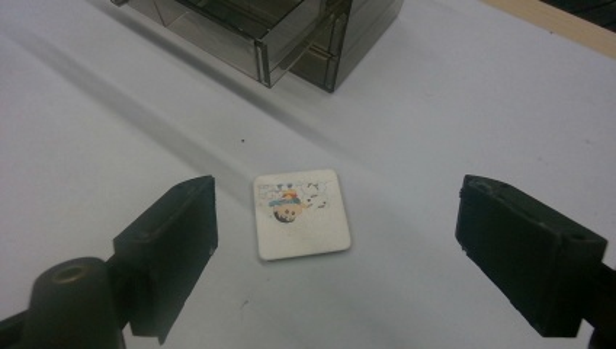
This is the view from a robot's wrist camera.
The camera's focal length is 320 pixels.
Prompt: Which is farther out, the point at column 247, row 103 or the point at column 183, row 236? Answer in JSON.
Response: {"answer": "point at column 247, row 103"}

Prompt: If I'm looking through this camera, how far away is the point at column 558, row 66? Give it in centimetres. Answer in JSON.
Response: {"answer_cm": 29.5}

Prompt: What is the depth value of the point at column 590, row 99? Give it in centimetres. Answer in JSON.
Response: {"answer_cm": 27.7}

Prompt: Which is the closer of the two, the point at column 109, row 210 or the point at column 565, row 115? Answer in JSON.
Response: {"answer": "point at column 109, row 210"}

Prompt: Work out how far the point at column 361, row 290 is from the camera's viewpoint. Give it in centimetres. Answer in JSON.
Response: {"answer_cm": 18.8}

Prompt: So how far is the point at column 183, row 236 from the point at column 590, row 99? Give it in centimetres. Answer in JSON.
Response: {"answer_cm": 35.5}

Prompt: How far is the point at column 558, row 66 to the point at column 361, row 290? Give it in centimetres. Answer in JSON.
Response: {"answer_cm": 28.7}

